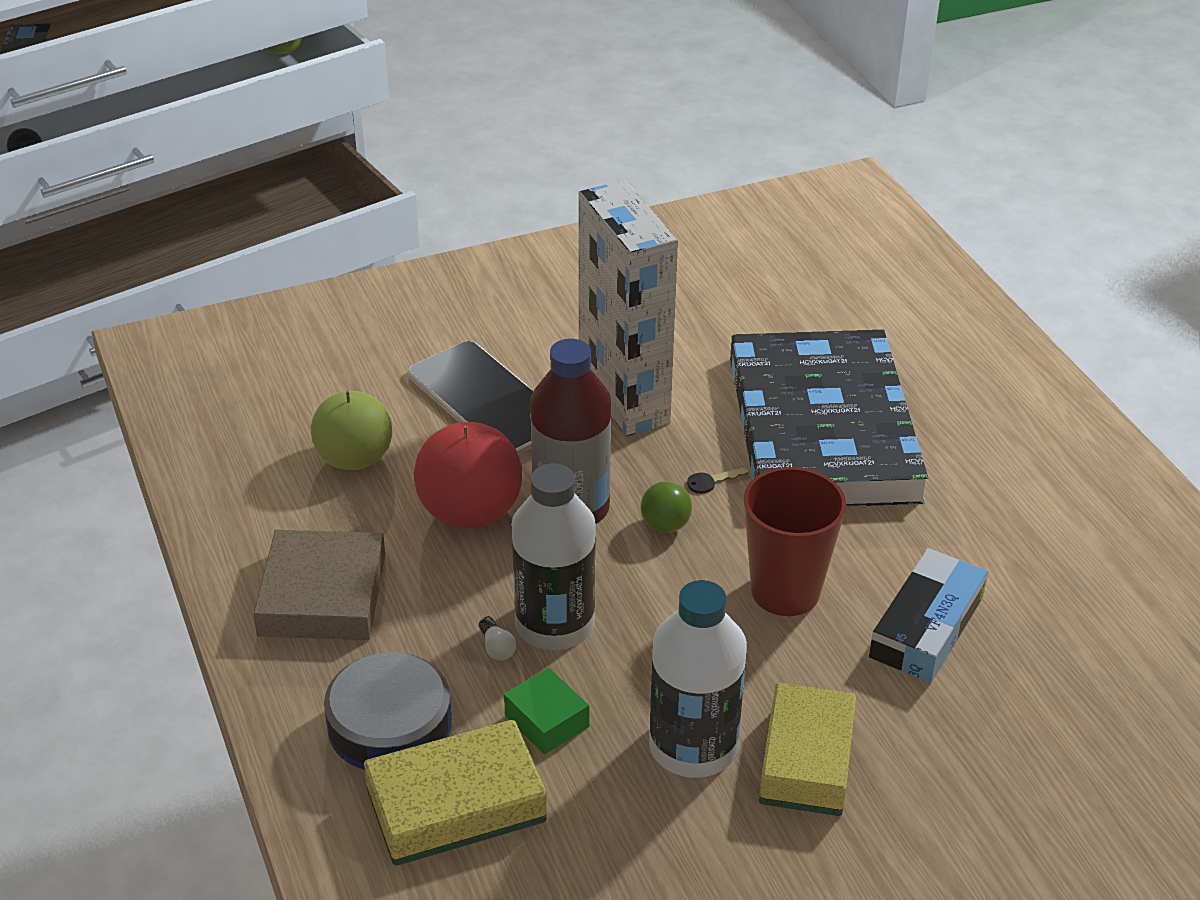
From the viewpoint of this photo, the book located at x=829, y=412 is 1.48 m away.
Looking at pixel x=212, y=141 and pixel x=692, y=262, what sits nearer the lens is pixel x=692, y=262.
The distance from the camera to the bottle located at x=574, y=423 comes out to 1.34 m.
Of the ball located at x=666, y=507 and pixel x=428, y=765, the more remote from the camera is the ball located at x=666, y=507.
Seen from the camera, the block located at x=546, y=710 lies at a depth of 1.25 m.
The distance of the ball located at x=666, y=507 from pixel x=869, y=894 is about 0.35 m.
